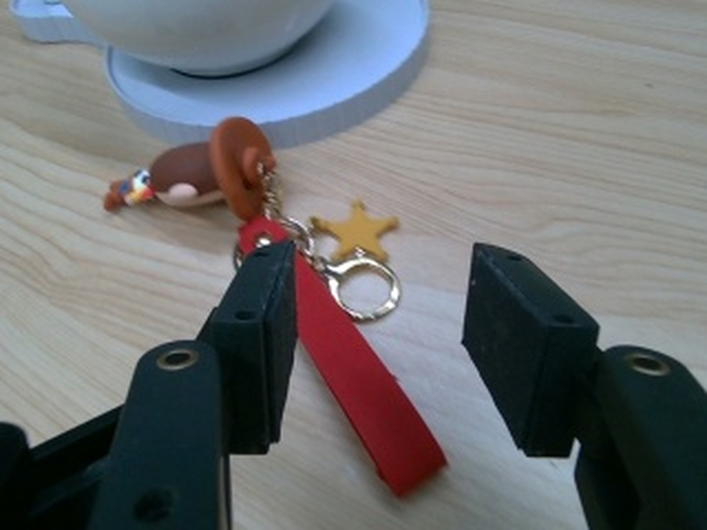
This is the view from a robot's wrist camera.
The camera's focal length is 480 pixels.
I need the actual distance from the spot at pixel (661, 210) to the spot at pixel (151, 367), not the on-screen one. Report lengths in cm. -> ~18.3 centimetres
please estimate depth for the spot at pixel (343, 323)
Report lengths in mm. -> ~149 millimetres
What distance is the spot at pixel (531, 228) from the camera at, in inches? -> ~7.0 inches
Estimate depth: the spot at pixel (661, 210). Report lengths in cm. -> ~17.7 centimetres
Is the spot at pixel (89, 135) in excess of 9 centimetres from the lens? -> yes
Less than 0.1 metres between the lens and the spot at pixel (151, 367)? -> yes
